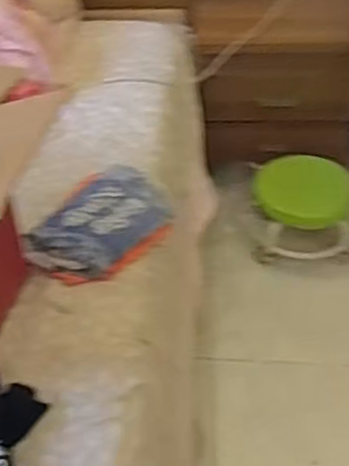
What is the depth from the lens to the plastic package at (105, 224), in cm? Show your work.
Edge pixels: (45, 273), (151, 180)
True span parallel to the image plane ≈ 26.5 cm
Span in the image = √((151 − 45)² + (273 − 180)²) = 141 px
Focal length ≈ 690 px
Depth = focal length × true span / span in the image = 690 × 26.5 / 141 = 129.7 cm
